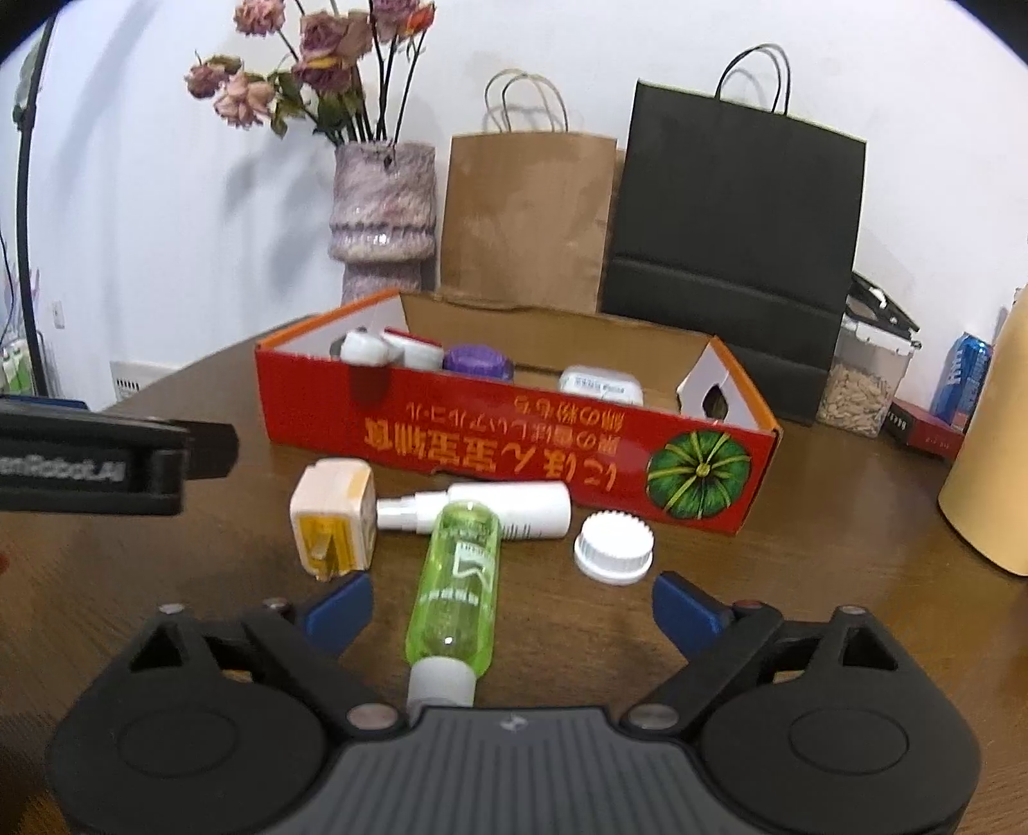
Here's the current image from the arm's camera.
breadth of the white ribbed cap at <615, 543>: 3.9 centimeters
the purple lid z-depth: 41.3 centimeters
